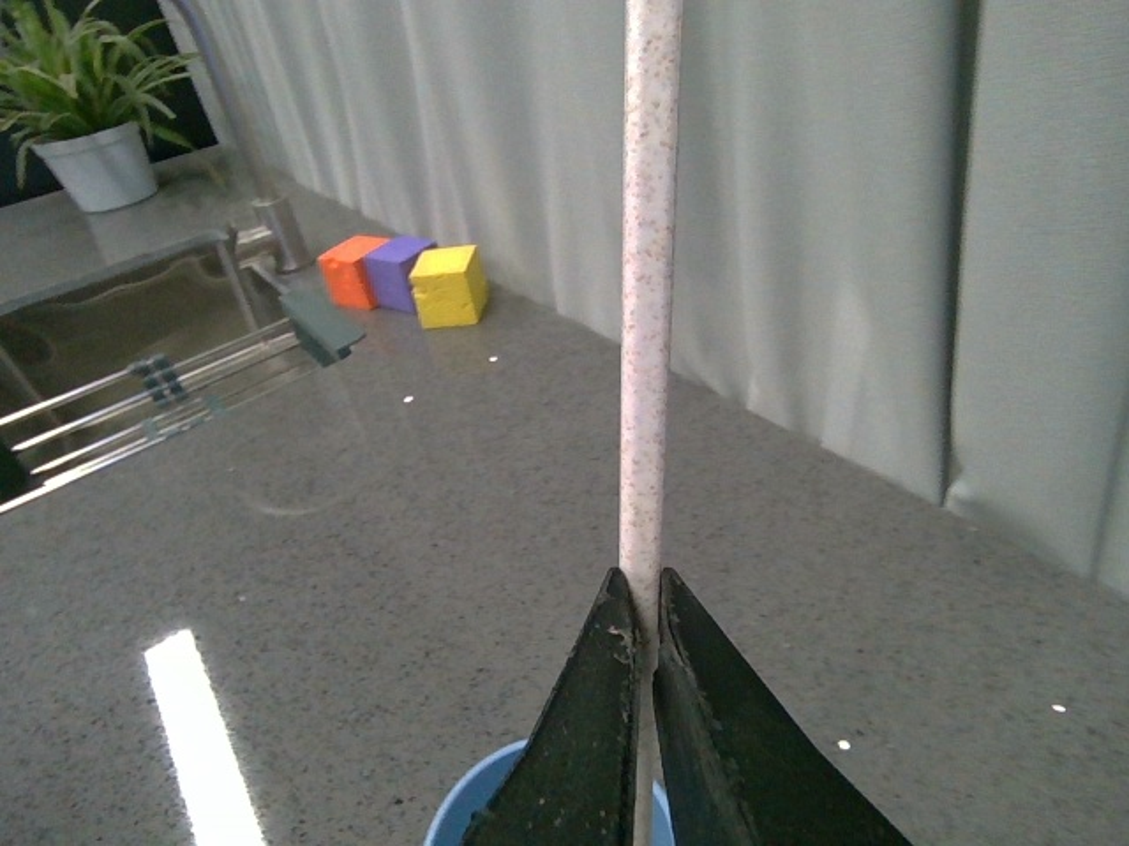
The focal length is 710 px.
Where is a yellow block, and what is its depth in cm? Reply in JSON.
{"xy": [448, 282], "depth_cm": 70.4}
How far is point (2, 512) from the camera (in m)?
0.600
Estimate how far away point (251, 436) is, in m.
0.634
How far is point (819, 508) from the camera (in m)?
0.449
